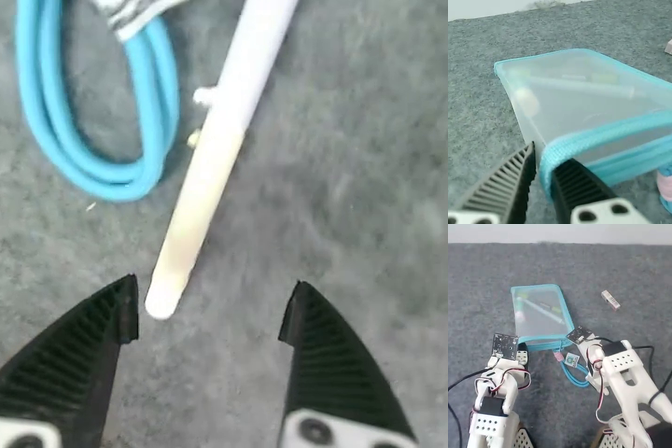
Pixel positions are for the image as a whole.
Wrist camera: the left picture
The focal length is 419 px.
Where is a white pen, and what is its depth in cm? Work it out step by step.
Pixel: (213, 159)
Edge pixels: (195, 147), (235, 162)
Size in the image = √((235 − 195)² + (162 − 147)²) = 43 px
Physical size ≈ 1.3 cm
Depth = focal length × physical size / size in the image = 419 × 1.3 / 43 = 12.7 cm
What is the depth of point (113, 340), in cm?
10.9
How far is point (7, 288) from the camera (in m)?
0.158
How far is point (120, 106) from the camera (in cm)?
12.5
